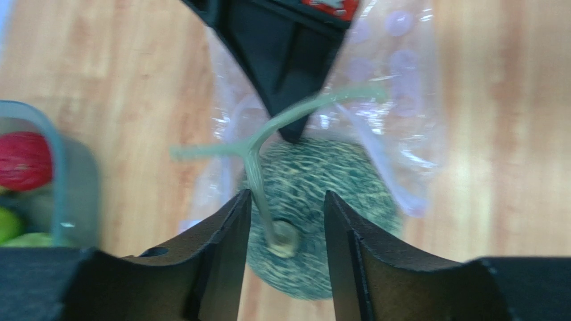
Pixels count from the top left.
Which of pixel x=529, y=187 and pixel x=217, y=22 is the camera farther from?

Pixel x=529, y=187.

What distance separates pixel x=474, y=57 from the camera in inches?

Approximately 10.2 in.

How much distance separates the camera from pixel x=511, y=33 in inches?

Approximately 10.0 in.

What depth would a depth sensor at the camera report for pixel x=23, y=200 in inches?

Approximately 13.8 in.

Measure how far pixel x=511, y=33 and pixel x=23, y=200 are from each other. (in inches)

Approximately 21.9 in.

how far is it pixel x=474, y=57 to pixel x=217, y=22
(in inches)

Approximately 9.4 in.

